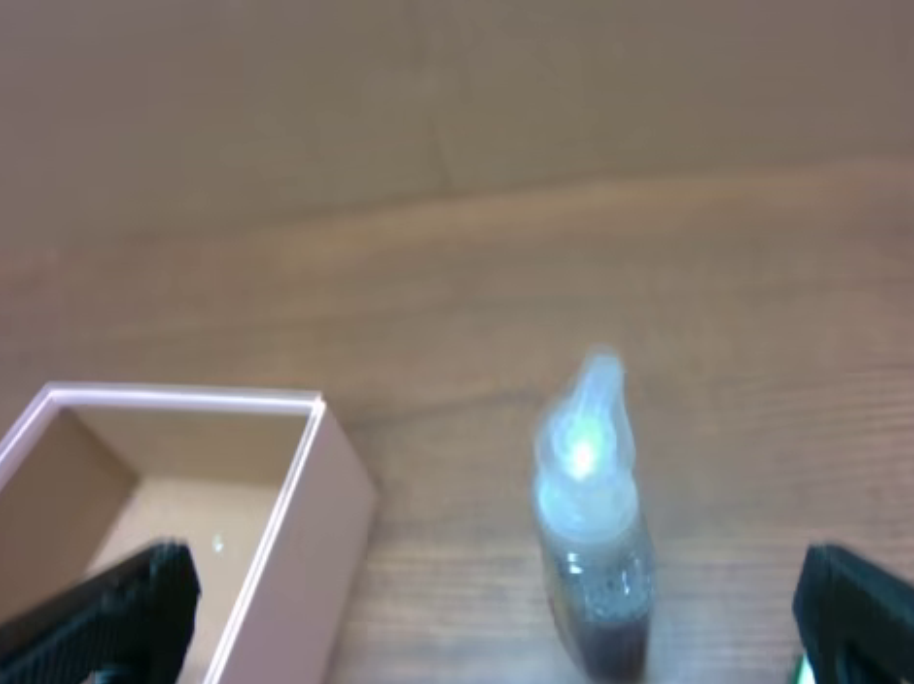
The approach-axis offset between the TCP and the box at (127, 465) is 28.6 cm.
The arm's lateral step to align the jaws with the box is 25.0 cm left.
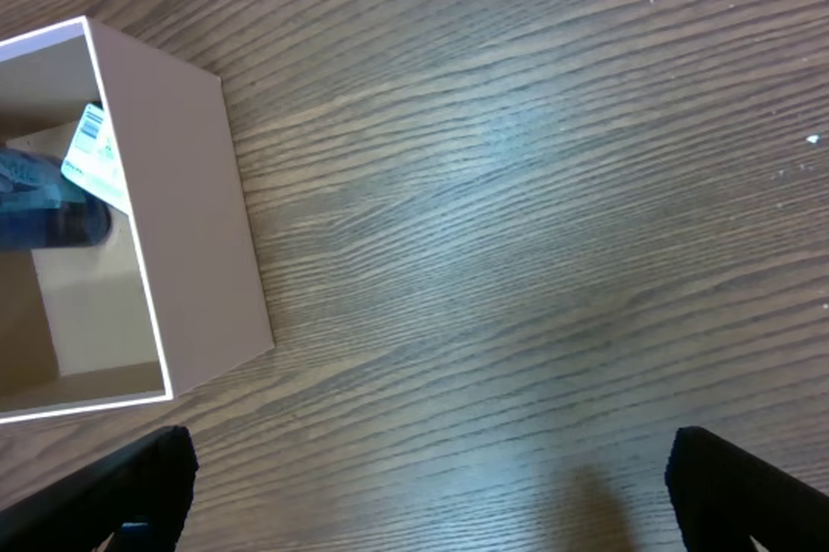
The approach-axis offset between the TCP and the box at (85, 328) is 24.5 cm.
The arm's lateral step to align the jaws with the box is 25.5 cm left.
